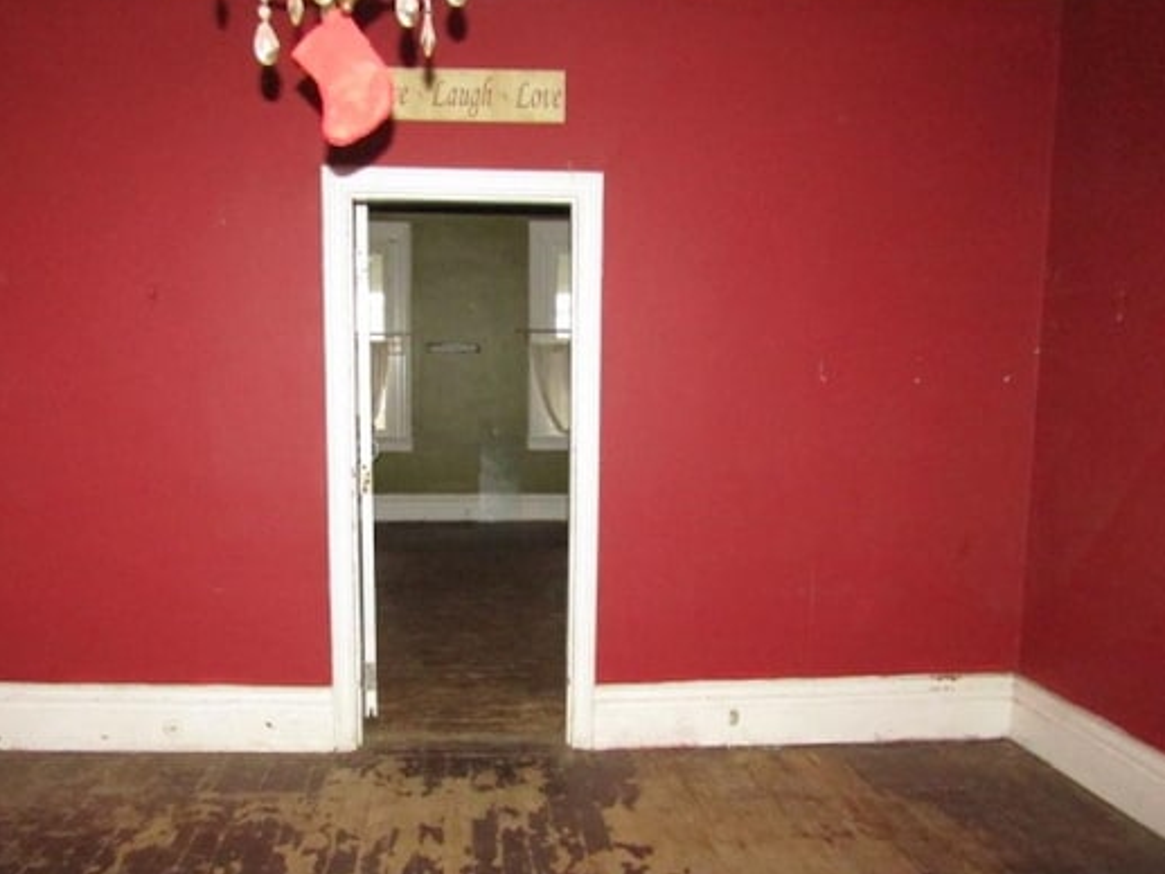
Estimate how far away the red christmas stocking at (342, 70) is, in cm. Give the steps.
Endpoints: (324, 16), (370, 136)
Physical size ≈ 30.8 cm
Size in pixels = √((370 - 324)² + (136 - 16)²) = 129 px
Focal length ≈ 920 px
Depth = focal length · physical size / size in pixels = 920 · 30.8 / 129 = 219.7 cm
